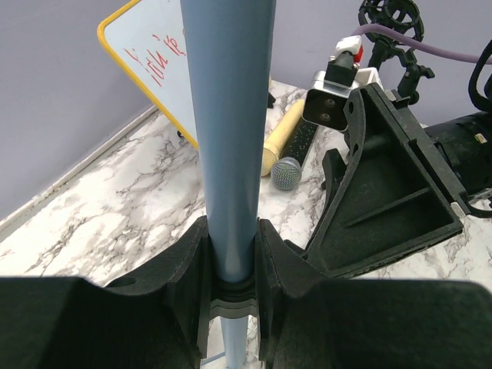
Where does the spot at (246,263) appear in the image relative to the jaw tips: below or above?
Below
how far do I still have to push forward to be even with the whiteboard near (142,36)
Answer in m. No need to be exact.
0.33 meters
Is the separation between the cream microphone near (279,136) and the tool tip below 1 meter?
Yes
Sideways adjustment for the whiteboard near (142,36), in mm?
Left 134 millimeters
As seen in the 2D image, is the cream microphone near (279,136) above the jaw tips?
Yes
